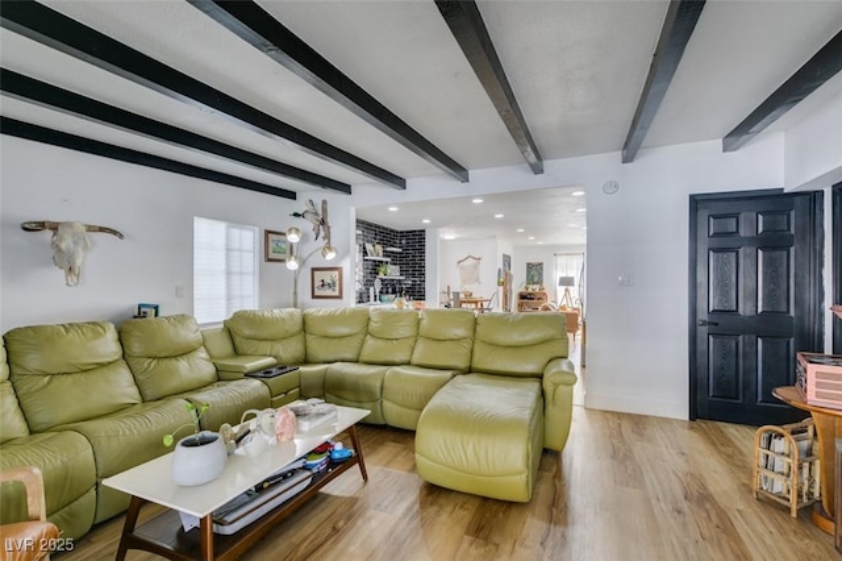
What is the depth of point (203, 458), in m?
1.562
